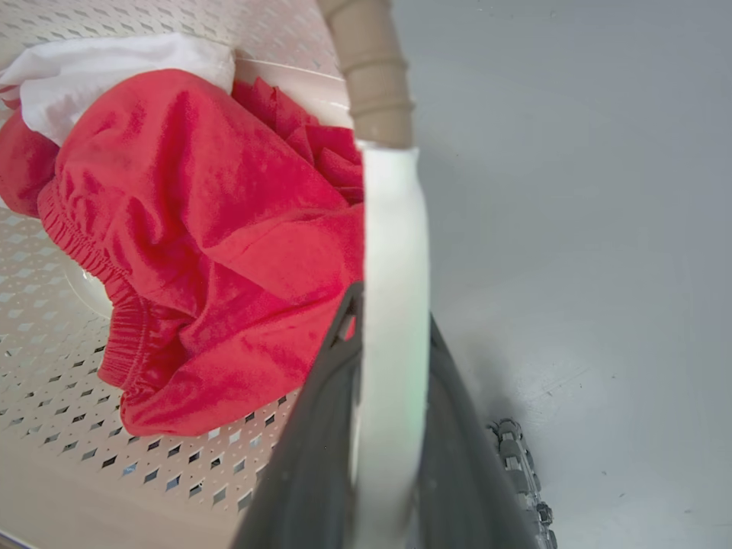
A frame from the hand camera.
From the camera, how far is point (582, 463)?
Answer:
Maybe 49.3 cm.
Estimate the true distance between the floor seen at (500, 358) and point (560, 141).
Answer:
That's roughly 27.6 cm.
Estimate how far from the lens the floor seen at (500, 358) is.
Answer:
It's about 48.8 cm away.
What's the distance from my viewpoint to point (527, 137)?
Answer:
Maybe 43.2 cm.
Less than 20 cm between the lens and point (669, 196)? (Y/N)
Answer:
N
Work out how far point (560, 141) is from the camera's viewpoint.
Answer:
Maybe 42.4 cm.
